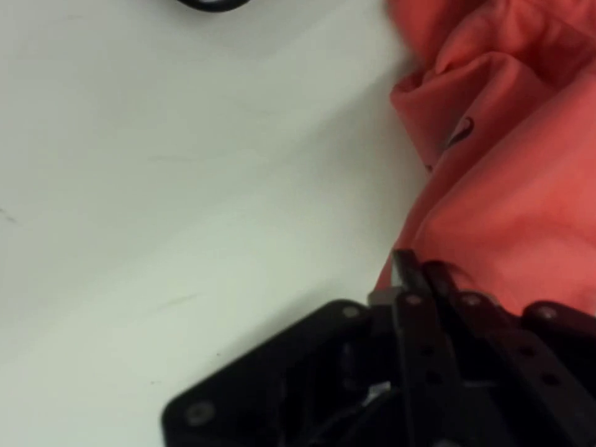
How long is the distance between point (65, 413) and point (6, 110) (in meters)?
0.241

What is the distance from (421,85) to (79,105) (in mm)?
220

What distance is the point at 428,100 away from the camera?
264 mm

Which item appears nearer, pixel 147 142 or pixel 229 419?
pixel 229 419

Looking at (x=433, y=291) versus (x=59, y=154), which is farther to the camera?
(x=59, y=154)

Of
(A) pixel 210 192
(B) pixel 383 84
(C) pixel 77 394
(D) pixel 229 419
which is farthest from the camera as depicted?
(C) pixel 77 394

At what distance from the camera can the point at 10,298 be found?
1.160 ft

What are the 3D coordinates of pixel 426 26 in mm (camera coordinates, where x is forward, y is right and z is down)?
(270, 77, -119)

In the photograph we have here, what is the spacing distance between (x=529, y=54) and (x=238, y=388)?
0.242 meters

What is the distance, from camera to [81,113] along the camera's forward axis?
0.309 meters

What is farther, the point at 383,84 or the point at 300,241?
the point at 300,241

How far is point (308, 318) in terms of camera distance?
0.388ft

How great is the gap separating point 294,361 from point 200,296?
257 millimetres

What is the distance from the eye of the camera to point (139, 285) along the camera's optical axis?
0.345 m

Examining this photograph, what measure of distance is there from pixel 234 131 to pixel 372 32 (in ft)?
0.359

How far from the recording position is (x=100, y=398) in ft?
1.241

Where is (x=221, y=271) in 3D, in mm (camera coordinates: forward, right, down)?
(339, -56, 35)

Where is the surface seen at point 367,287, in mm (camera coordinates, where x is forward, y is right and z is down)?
(340, 52, 48)

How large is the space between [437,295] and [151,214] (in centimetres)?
24.4

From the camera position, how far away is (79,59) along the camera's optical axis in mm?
299

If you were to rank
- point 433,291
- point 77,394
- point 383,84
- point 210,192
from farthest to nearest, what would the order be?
point 77,394 → point 210,192 → point 383,84 → point 433,291

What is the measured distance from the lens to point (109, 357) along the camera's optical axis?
1.199 feet

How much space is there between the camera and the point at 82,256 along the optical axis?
34.0 centimetres
